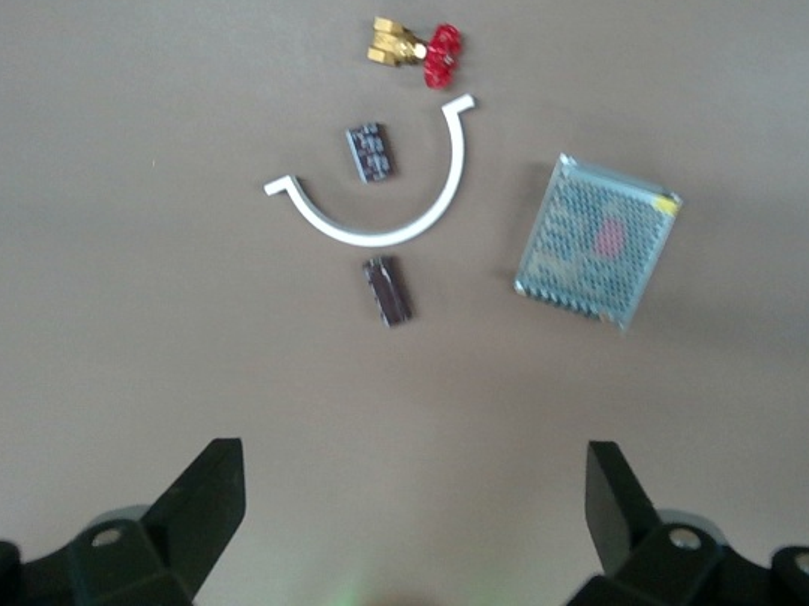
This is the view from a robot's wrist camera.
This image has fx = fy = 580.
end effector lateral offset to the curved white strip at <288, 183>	left: 13.5 cm
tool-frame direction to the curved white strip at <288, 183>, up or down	up
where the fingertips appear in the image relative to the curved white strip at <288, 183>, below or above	below
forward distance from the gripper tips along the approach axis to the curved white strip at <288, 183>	36.2 cm
